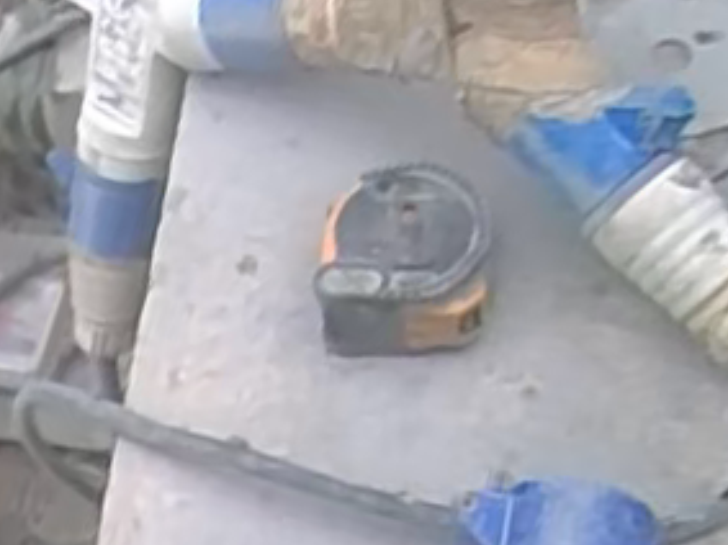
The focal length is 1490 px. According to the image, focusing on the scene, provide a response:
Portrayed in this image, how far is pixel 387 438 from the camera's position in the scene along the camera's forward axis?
0.56 metres

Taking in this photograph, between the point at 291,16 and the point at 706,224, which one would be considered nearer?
the point at 706,224

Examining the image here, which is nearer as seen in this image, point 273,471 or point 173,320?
point 273,471

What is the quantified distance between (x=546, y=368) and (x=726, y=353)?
0.07 metres

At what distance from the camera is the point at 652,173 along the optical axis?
0.54 meters

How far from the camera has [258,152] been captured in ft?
2.14

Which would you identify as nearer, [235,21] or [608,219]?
[608,219]

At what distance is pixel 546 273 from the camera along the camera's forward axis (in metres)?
0.60

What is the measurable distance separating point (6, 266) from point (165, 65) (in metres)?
0.81

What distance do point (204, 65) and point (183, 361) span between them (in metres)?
0.14

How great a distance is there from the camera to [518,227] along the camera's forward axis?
1.984 ft

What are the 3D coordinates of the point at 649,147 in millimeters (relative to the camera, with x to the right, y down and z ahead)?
(102, -45, 533)

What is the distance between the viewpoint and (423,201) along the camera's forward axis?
0.57 m

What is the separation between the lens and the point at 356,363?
0.58 m

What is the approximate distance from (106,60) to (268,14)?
116 millimetres

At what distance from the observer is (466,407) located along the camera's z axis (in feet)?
1.87

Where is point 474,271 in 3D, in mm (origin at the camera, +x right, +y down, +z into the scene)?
(41, -1, 559)

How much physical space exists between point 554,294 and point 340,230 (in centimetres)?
8.9

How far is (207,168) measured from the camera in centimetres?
65.2

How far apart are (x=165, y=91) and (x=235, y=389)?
6.38 inches

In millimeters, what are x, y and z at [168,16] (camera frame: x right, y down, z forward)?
(-87, -114, 657)
